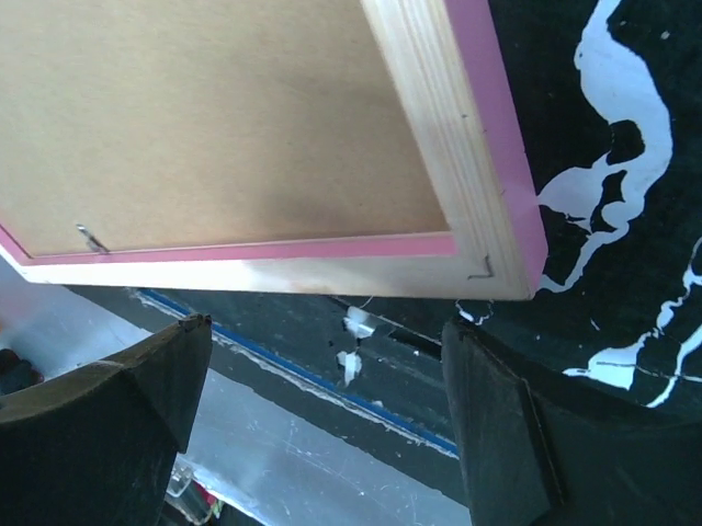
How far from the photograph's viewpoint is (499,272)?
11.3 cm

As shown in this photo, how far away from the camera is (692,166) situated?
9.6 centimetres

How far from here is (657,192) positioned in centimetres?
10.2

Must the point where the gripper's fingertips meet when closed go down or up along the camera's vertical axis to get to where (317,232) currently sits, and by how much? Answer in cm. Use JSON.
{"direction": "up", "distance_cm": 2.9}

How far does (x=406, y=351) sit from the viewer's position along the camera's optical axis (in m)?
0.194

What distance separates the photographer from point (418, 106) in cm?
9.0

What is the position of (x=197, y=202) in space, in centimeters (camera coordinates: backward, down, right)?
(-17.3, -2.2, -5.6)

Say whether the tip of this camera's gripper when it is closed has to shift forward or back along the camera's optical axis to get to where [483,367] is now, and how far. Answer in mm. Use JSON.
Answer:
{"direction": "back", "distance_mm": 44}

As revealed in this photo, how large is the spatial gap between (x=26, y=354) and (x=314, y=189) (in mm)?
753

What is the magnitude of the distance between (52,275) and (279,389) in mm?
157

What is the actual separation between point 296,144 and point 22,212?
0.215 metres

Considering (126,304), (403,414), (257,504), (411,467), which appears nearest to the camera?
(403,414)

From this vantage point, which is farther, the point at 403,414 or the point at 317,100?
the point at 403,414

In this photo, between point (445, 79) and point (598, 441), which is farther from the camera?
point (445, 79)

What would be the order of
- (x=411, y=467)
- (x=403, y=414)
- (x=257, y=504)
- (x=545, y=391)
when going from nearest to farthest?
(x=545, y=391) < (x=403, y=414) < (x=411, y=467) < (x=257, y=504)

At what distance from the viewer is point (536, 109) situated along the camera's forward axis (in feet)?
0.337

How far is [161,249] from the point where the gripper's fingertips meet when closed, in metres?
0.100

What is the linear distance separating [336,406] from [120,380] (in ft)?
0.589

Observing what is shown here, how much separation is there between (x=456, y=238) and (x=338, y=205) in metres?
0.042

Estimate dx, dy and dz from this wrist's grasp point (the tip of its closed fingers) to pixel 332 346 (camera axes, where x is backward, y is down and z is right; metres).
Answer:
(-0.071, 0.020, 0.001)

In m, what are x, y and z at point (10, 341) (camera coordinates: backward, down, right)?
(-0.695, 0.116, -0.506)

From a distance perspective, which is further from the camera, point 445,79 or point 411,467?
point 411,467

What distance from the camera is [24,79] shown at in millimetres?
175

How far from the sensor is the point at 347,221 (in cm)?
14.4

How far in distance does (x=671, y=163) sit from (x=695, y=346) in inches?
2.16

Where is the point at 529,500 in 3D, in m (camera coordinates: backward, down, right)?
(-0.079, 0.040, 0.030)

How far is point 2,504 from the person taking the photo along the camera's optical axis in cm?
5.9
